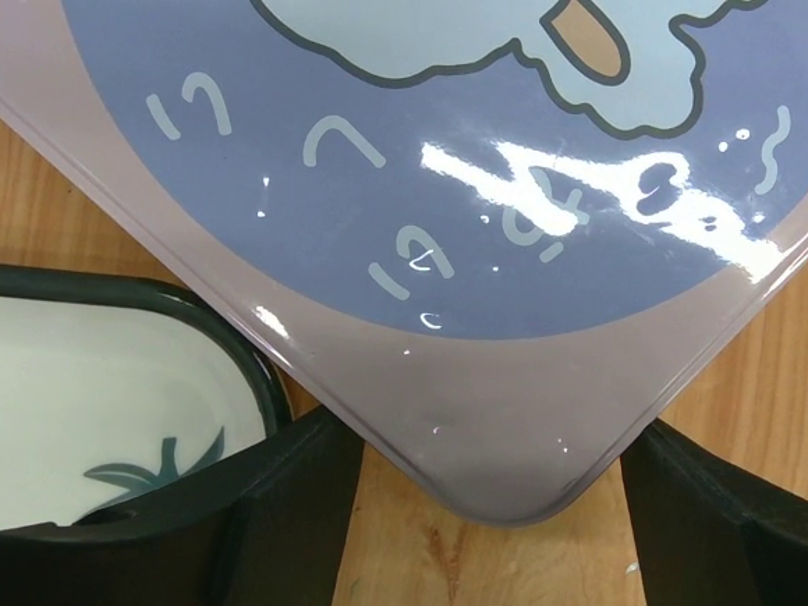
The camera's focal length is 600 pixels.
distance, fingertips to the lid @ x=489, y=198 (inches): 2.3
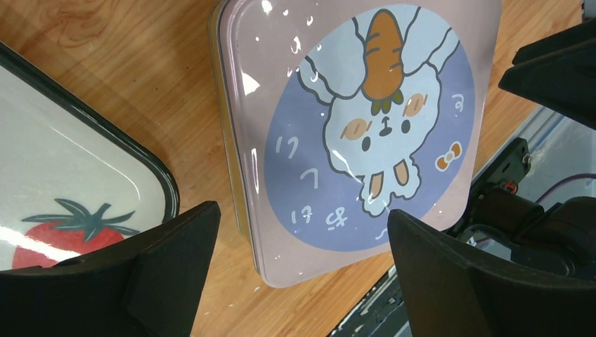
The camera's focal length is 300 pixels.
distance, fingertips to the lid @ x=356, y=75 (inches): 3.1
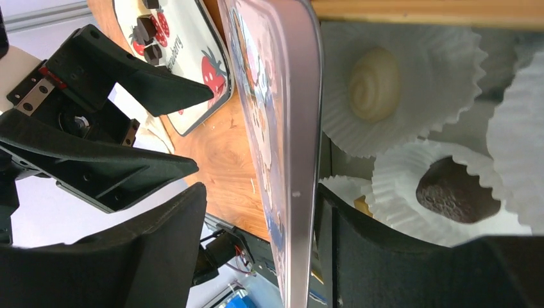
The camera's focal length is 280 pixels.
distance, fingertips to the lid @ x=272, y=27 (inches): 3.5
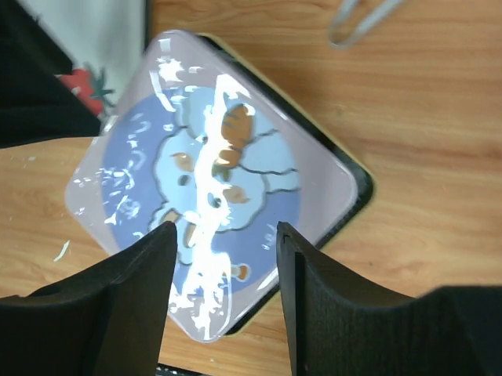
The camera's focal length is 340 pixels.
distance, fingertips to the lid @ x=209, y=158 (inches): 4.3
